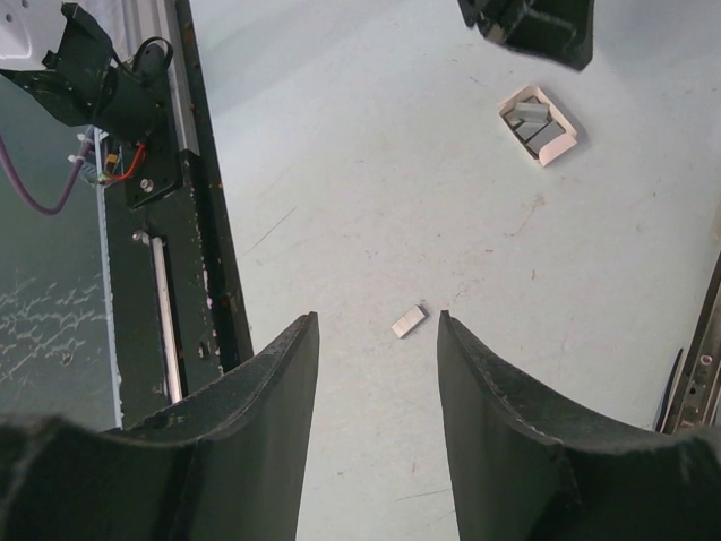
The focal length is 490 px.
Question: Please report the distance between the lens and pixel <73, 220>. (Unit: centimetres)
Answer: Looks like 57.2 centimetres.

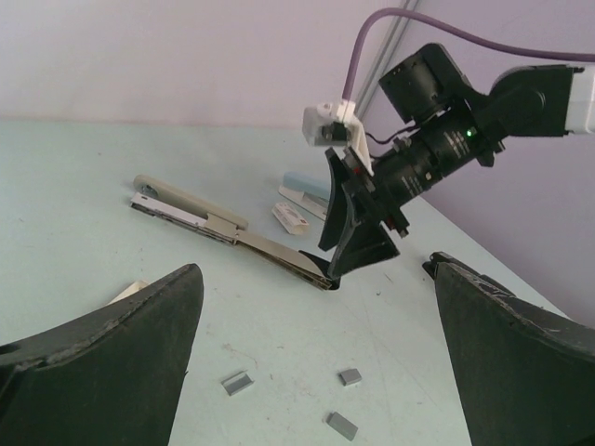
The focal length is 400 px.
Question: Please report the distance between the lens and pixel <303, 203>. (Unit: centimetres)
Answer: Looks like 65.4 centimetres.

